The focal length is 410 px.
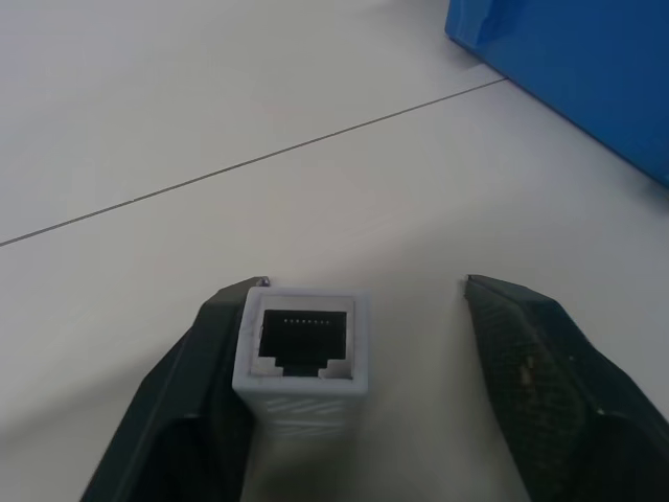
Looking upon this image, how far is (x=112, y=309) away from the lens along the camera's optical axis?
9.7cm

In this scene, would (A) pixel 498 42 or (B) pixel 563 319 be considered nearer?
(B) pixel 563 319

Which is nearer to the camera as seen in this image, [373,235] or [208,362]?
[208,362]

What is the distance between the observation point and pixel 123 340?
0.302ft

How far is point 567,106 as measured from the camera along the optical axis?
0.131 meters

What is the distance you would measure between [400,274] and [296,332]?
40 millimetres

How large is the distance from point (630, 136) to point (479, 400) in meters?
0.092

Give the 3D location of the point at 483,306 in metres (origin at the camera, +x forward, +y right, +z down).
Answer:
(0.090, 0.033, 0.012)

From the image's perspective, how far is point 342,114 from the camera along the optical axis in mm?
137

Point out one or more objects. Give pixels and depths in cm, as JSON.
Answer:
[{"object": "white coupler", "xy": [302, 356], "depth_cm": 6.8}]

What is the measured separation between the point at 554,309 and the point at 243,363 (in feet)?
0.177

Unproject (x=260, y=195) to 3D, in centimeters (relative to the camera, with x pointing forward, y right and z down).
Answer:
(11.7, -2.1, -1.6)

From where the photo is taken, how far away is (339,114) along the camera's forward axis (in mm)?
136

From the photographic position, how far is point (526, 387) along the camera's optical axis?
7.0cm

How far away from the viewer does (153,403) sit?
0.195 ft

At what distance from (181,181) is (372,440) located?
86mm

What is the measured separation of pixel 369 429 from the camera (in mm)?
83
